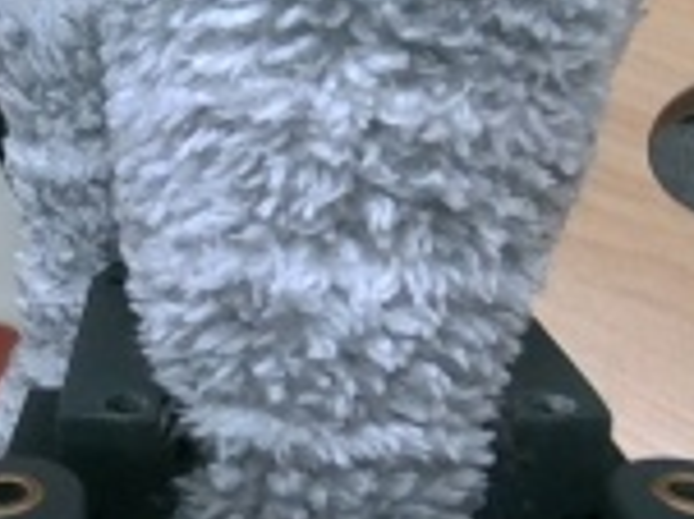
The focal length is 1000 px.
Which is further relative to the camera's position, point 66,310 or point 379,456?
point 66,310

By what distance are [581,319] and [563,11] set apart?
22.2 cm

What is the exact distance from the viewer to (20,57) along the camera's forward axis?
0.288 feet

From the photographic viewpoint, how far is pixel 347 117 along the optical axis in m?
0.076

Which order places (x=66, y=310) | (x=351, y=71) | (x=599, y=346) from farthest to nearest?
(x=599, y=346)
(x=66, y=310)
(x=351, y=71)

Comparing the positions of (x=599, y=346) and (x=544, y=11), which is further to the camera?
(x=599, y=346)

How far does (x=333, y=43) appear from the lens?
0.247 ft

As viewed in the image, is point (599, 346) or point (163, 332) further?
point (599, 346)

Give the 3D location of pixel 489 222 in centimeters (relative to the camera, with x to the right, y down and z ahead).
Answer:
(1.1, -0.3, 7.9)

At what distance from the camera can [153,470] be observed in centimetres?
7.6

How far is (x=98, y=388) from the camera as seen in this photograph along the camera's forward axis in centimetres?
7.8

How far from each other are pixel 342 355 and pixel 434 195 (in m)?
0.014

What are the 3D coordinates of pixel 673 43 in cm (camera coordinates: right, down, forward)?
(9.9, -6.6, 32.6)

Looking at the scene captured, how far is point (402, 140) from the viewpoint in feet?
0.250

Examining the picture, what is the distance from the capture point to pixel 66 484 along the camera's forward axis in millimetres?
71

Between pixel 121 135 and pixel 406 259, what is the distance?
0.025 metres

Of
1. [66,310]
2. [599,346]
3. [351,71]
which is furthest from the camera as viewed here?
[599,346]

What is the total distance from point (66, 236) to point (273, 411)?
3.3 centimetres

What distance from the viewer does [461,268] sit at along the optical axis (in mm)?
79

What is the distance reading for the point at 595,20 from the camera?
7.8 cm

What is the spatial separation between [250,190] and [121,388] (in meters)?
0.019

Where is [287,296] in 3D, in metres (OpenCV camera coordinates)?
(-0.005, 0.003, 0.077)
